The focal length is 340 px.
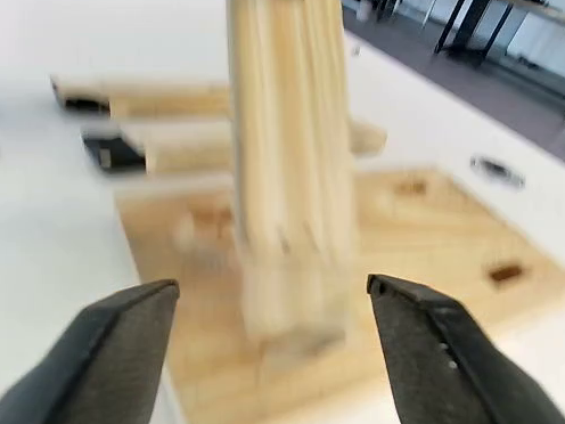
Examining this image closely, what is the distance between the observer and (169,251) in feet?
0.649

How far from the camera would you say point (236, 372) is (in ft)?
0.482

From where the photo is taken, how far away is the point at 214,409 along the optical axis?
136mm

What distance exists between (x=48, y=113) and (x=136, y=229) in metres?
0.162

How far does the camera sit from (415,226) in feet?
0.870

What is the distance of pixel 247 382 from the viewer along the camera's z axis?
144mm

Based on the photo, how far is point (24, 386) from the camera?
5.3 cm

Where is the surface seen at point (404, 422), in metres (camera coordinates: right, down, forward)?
(0.027, 0.047, 0.073)

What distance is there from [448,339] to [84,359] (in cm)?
6.4

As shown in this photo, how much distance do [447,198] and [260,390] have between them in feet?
0.801

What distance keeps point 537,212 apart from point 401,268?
0.207 meters

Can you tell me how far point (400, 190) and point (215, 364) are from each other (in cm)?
22.0

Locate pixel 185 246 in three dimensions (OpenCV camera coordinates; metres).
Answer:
(-0.057, 0.021, 0.202)

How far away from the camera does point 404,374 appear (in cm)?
7.4

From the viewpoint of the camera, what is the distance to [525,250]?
0.274 meters

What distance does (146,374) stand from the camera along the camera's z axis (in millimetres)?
78

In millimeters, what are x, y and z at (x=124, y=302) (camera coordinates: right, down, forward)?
(-34, 20, 74)
